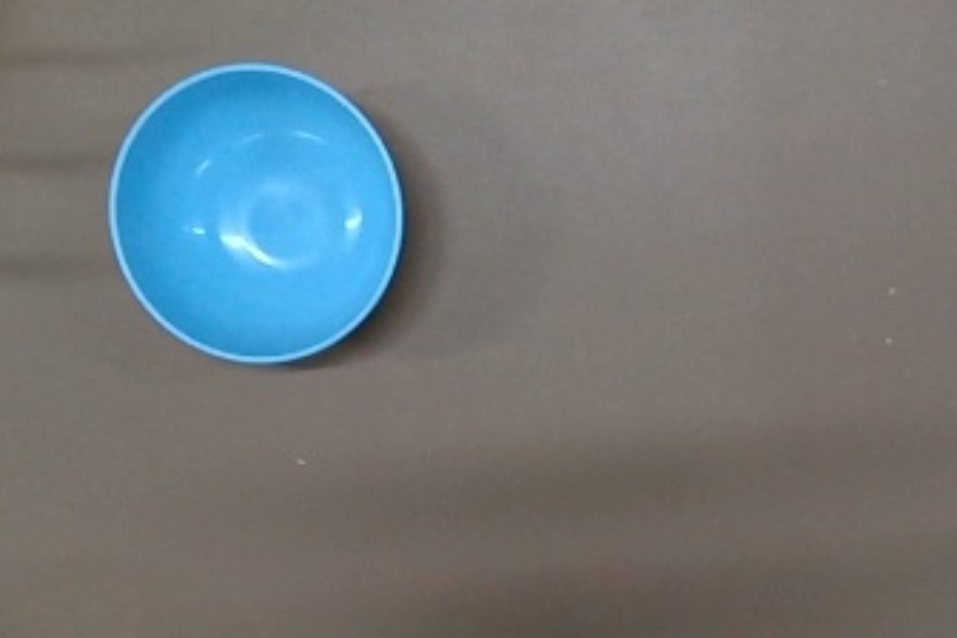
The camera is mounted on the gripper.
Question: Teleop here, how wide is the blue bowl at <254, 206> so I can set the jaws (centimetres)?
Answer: I'd estimate 13.3 cm.

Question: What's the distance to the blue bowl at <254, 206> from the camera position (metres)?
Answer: Maybe 0.536 m.

